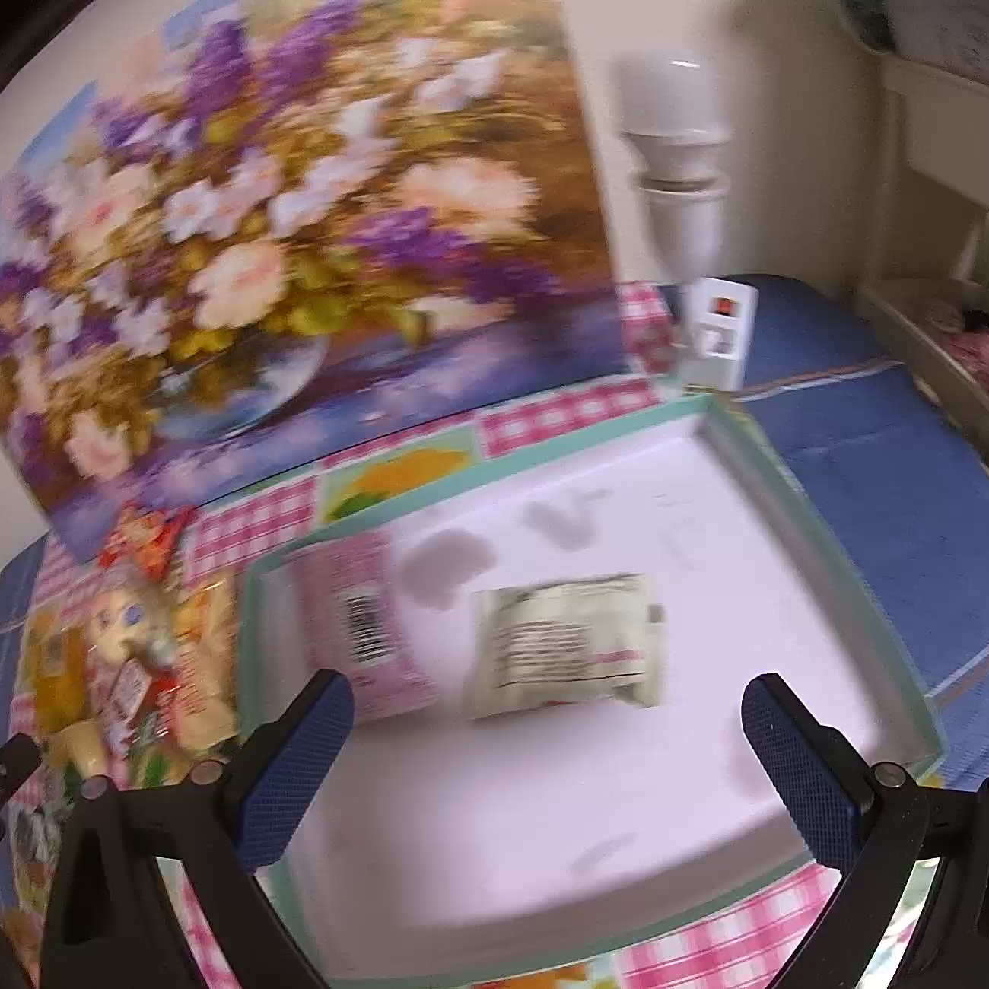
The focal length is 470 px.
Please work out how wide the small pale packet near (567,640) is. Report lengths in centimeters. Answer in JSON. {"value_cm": 5.4}
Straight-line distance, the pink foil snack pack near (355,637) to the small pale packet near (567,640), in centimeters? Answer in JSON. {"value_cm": 9.3}
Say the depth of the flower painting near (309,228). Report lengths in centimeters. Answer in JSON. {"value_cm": 21.4}
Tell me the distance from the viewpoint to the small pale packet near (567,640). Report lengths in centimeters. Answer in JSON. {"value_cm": 19.5}
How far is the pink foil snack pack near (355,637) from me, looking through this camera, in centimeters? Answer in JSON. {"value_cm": 19.1}
